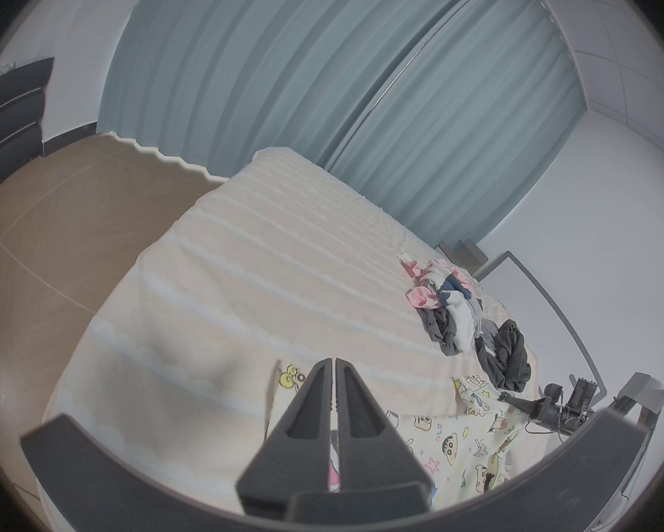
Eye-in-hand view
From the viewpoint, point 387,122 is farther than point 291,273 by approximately 0.648 metres.
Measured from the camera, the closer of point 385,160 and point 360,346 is point 360,346.
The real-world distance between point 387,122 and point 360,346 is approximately 1.213 metres.
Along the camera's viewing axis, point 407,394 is 0.264 metres out.
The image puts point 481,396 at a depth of 0.326 metres.
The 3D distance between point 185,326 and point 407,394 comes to 0.318 metres.
